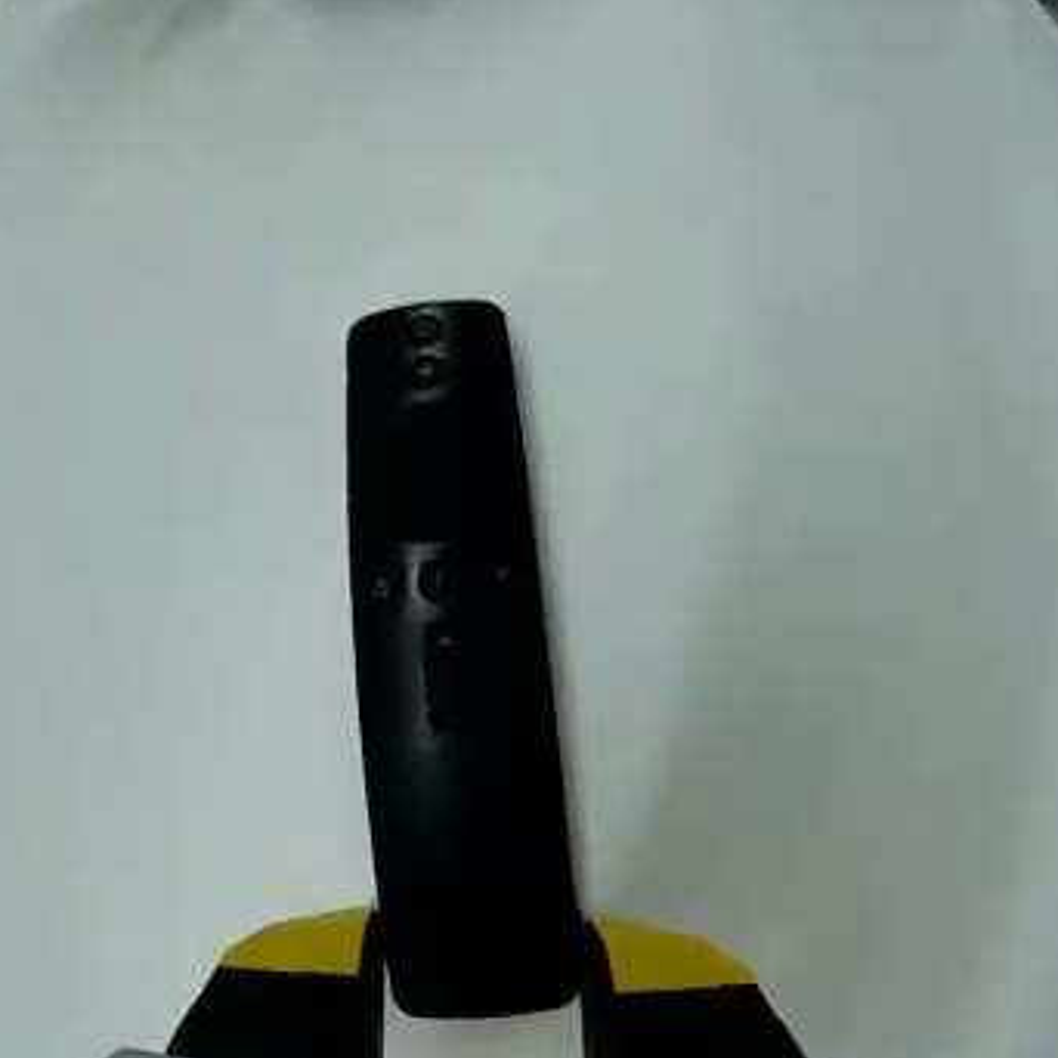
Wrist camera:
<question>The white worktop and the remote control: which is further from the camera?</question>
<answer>the white worktop</answer>
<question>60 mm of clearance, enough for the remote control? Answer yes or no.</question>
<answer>yes</answer>
